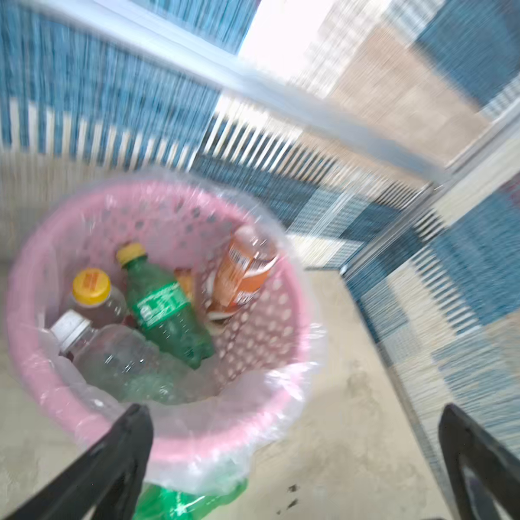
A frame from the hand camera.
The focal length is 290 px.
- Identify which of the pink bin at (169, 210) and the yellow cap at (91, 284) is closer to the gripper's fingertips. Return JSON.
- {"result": "yellow cap"}
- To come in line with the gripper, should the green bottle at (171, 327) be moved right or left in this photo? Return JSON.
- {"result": "right"}
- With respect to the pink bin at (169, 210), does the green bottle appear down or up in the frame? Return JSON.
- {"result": "down"}
